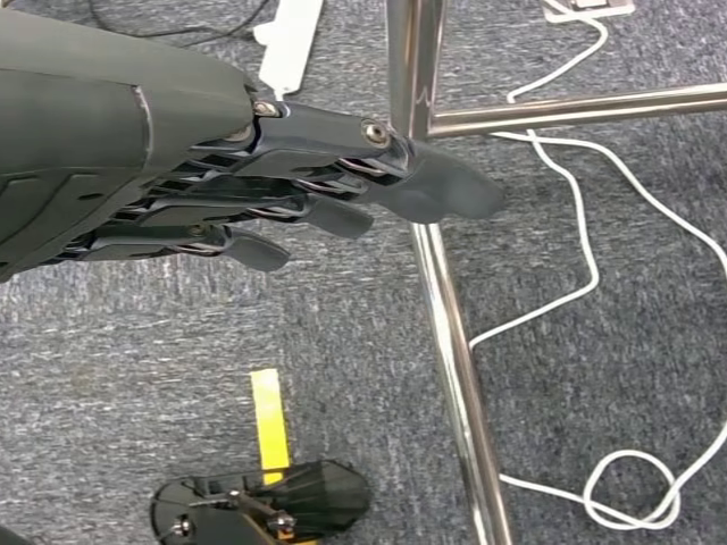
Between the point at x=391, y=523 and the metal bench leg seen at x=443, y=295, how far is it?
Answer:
3 cm
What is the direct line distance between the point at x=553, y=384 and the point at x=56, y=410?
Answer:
It's about 6 cm.
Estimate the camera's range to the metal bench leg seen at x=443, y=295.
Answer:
It's about 6 cm away.
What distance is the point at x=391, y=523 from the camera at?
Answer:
Approximately 6 cm.
